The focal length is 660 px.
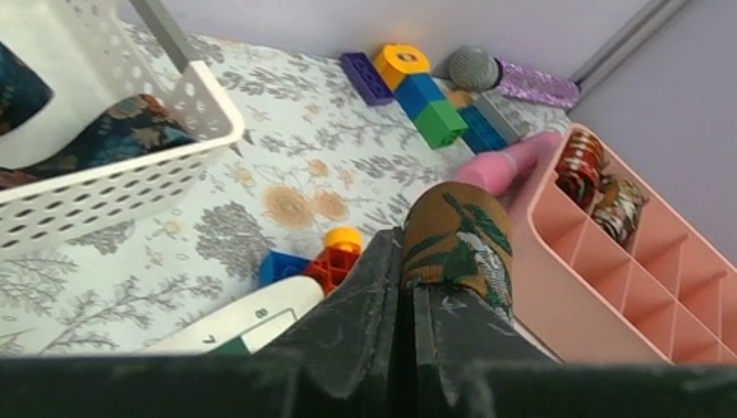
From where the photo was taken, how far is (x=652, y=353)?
52.4cm

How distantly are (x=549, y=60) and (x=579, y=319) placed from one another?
0.414 m

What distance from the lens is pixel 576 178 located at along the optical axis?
2.069 ft

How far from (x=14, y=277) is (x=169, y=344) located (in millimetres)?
91

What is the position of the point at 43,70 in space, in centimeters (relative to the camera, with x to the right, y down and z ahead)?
(-22.2, -9.5, 45.8)

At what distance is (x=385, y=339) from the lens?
0.286 ft

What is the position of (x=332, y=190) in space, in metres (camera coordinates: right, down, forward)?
(-0.029, -0.016, 0.550)

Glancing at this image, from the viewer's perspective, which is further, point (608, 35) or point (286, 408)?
point (608, 35)

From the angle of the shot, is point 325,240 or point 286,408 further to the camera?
point 325,240

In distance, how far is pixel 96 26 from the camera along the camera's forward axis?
46.8cm

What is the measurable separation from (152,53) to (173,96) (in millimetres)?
116

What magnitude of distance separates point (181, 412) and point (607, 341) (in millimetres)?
558

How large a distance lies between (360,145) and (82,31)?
247 mm

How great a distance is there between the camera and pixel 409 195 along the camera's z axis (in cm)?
60.4

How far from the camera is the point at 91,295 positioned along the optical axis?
0.392 meters

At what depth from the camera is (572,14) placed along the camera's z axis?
0.765 m

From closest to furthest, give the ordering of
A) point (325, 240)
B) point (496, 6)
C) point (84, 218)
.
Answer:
point (84, 218) < point (325, 240) < point (496, 6)

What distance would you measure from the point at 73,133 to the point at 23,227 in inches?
4.50

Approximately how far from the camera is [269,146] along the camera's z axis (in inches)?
21.34

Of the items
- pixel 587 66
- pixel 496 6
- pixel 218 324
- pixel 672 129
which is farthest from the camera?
pixel 587 66

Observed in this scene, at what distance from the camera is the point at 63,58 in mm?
475

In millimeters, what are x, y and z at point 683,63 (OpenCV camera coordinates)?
(400, -185, 790)
